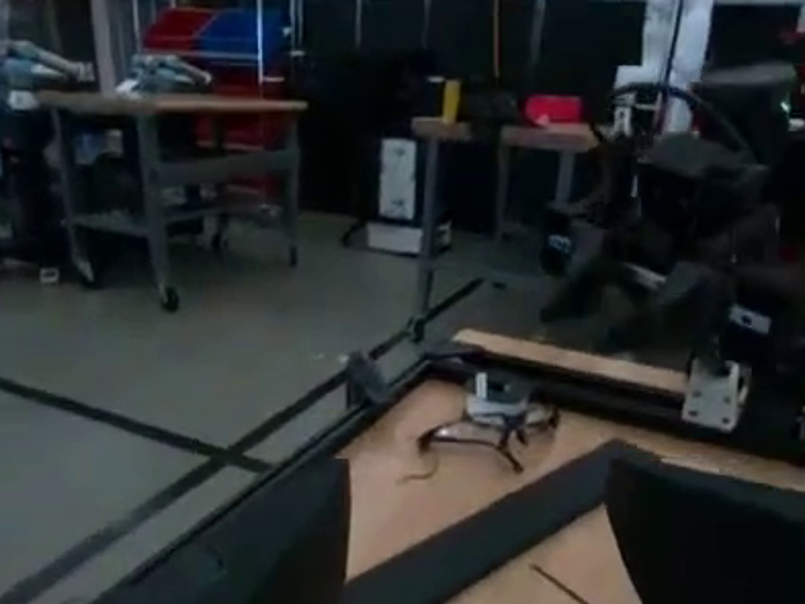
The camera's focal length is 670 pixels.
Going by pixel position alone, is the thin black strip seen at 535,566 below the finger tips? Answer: yes
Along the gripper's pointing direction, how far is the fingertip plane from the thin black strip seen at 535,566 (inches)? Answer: about 11.8 in
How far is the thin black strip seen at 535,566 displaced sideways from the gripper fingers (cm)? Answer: right 6.5 cm
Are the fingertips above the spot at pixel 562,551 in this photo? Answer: yes
